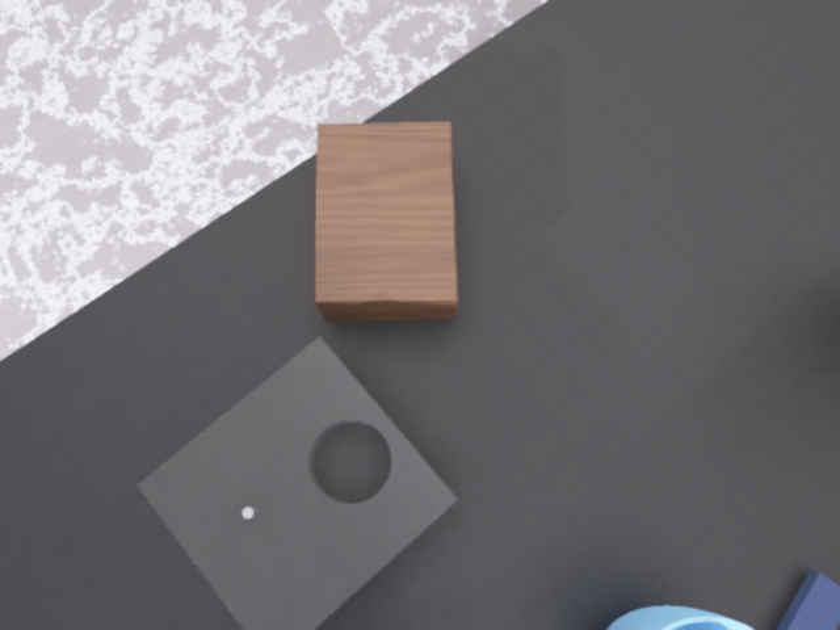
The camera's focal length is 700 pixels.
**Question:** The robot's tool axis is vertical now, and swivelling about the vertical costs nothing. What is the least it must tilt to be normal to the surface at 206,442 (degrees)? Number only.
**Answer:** 0

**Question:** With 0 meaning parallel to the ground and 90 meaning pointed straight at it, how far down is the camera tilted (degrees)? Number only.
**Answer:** 76

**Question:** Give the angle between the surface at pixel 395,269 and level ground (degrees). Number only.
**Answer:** 0

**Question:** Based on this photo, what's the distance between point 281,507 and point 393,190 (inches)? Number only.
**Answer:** 6

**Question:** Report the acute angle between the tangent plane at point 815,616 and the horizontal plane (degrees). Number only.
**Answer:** 0

